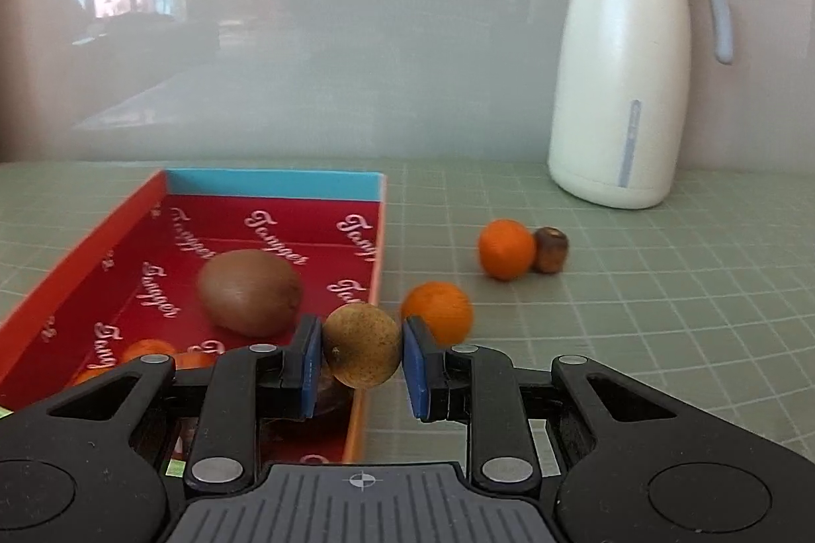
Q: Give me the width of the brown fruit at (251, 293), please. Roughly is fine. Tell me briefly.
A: The brown fruit at (251, 293) is roughly 6 centimeters across.
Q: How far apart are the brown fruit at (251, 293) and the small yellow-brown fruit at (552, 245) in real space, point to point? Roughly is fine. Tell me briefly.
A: The brown fruit at (251, 293) and the small yellow-brown fruit at (552, 245) are 19 centimeters apart.
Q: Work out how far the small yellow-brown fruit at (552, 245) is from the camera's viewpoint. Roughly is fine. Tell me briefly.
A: In camera coordinates, the small yellow-brown fruit at (552, 245) has a depth of 31 centimeters.
